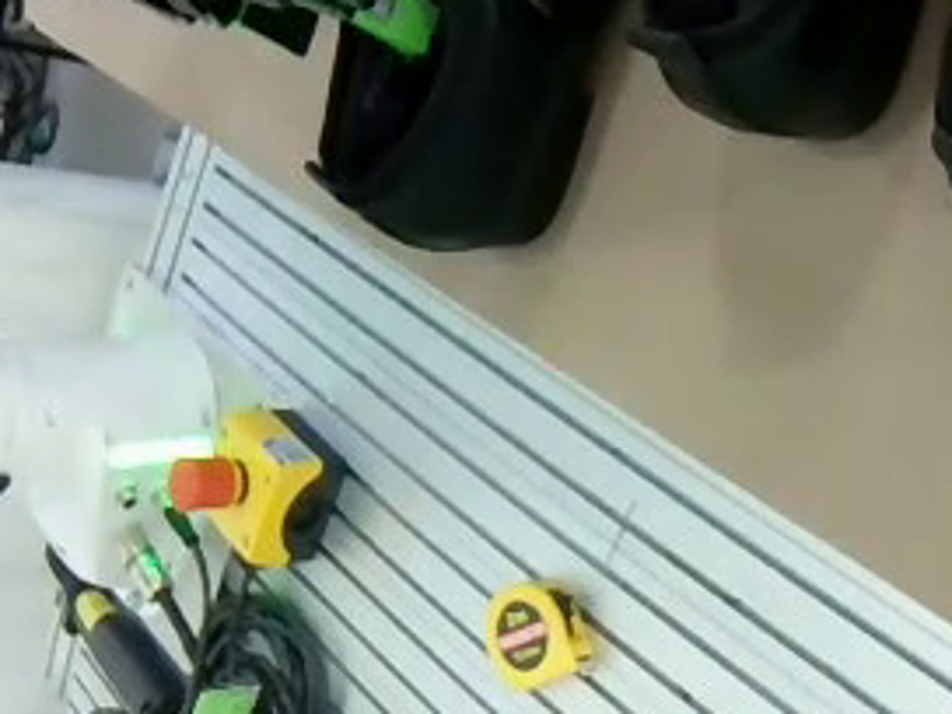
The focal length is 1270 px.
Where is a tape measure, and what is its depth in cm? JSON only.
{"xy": [540, 638], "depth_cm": 67.9}
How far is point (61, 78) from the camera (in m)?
2.90
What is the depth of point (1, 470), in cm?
78.8
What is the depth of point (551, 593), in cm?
68.3
